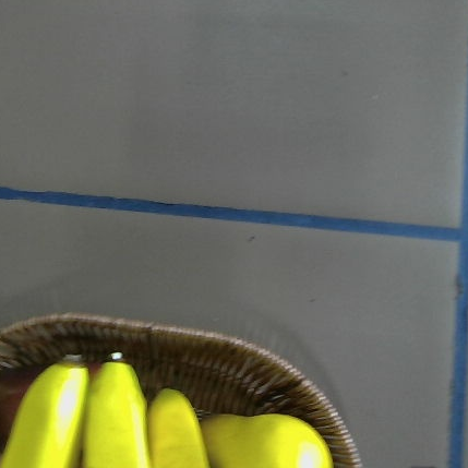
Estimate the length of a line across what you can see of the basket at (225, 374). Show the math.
Real size ≈ 23.3 cm
Edges: (10, 325), (341, 418)
Apparent size = √((341 - 10)² + (418 - 325)²) = 344 px
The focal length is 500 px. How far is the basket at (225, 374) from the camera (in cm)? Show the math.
Distance = focal length × real size / apparent size = 500 × 23.3 / 344 = 33.9 cm
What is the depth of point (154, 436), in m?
0.323
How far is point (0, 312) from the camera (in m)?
0.400
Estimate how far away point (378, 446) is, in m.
0.369
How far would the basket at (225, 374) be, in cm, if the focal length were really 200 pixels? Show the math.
Distance = focal length × real size / apparent size = 200 × 23.3 / 344 = 13.5 cm
